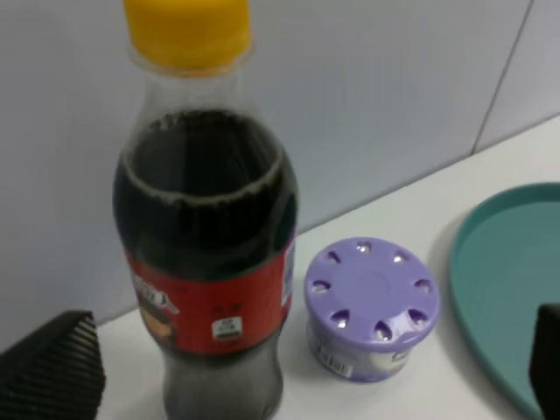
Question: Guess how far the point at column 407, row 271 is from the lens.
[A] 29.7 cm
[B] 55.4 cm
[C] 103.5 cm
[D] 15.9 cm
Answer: [A] 29.7 cm

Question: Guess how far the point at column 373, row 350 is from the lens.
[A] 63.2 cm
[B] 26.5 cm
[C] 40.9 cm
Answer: [B] 26.5 cm

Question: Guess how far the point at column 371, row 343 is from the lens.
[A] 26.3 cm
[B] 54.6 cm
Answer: [A] 26.3 cm

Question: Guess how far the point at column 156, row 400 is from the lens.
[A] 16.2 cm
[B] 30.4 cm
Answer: [B] 30.4 cm

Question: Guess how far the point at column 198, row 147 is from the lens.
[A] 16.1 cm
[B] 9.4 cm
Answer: [A] 16.1 cm

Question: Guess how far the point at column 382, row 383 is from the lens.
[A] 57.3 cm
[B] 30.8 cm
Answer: [B] 30.8 cm

